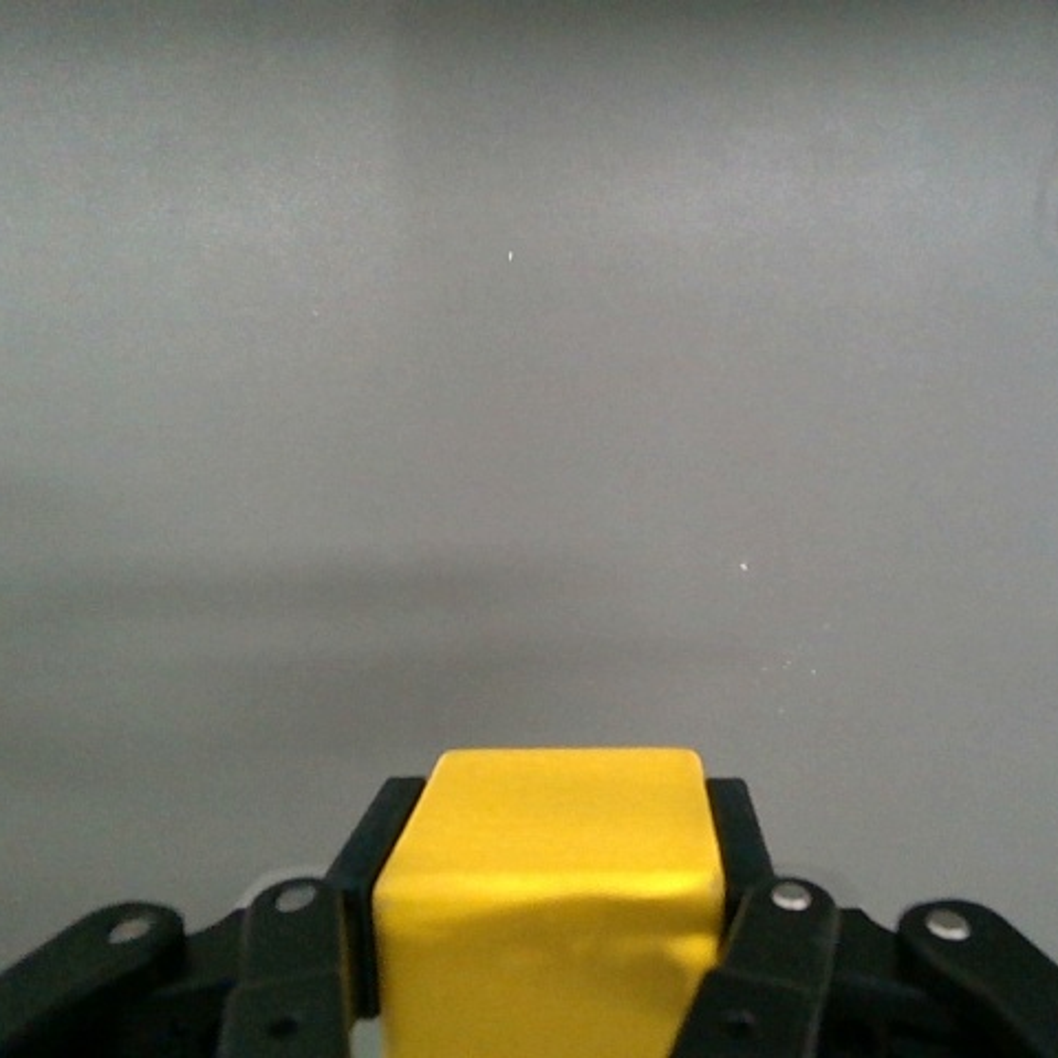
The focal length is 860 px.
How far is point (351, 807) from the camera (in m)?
0.583
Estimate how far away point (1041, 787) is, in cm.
57.2
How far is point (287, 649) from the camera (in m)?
0.555
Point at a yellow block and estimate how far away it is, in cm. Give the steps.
Location: (549, 891)
Edge pixels: (373, 903), (721, 903)
Apparent size = 721 − 373 = 348 px
Actual size ≈ 4.7 cm
Depth = focal length × actual size / apparent size = 860 × 4.7 / 348 = 11.6 cm
